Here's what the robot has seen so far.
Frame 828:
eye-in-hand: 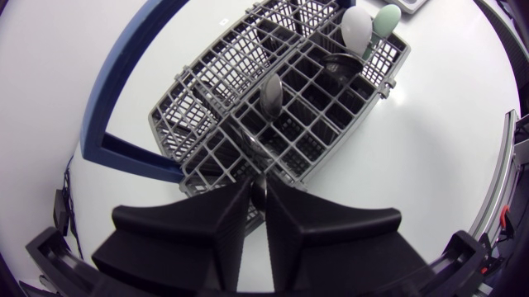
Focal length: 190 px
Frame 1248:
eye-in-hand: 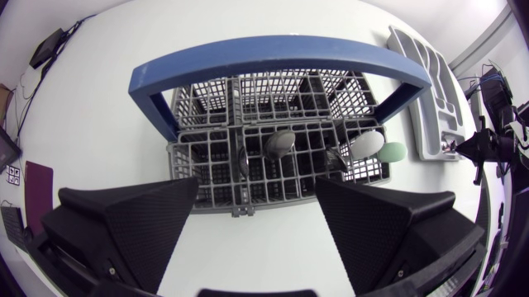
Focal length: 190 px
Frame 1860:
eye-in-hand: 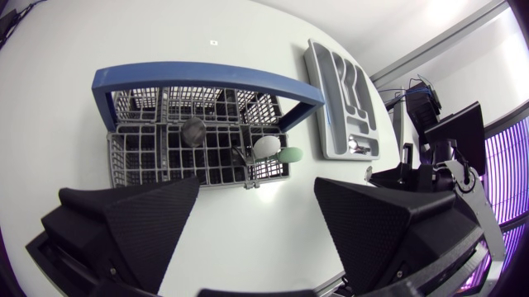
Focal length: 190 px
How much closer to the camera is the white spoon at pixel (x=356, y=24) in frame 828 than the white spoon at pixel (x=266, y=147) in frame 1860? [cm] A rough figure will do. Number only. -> 11
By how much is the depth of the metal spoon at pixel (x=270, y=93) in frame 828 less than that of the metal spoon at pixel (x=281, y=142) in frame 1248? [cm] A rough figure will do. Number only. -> 3
